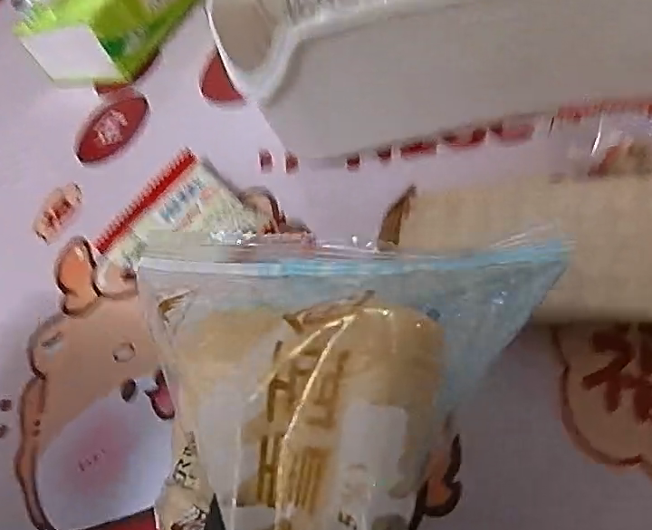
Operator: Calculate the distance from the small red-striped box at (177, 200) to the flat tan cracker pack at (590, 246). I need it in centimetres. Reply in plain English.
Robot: Straight-line distance, the small red-striped box at (177, 200) to the flat tan cracker pack at (590, 246): 18.1 centimetres.
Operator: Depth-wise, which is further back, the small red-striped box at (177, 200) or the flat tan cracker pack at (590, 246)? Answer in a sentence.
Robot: Of the two, the small red-striped box at (177, 200) and the flat tan cracker pack at (590, 246), the farther is the small red-striped box.
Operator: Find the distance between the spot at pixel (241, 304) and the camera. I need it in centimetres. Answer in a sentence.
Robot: The spot at pixel (241, 304) has a depth from the camera of 10.8 centimetres.
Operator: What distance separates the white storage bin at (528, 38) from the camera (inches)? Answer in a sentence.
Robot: The white storage bin at (528, 38) has a depth from the camera of 8.0 inches.
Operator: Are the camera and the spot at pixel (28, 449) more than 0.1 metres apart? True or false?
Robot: True.
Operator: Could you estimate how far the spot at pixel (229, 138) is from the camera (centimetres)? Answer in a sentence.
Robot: The range from the camera to the spot at pixel (229, 138) is 29.4 centimetres.
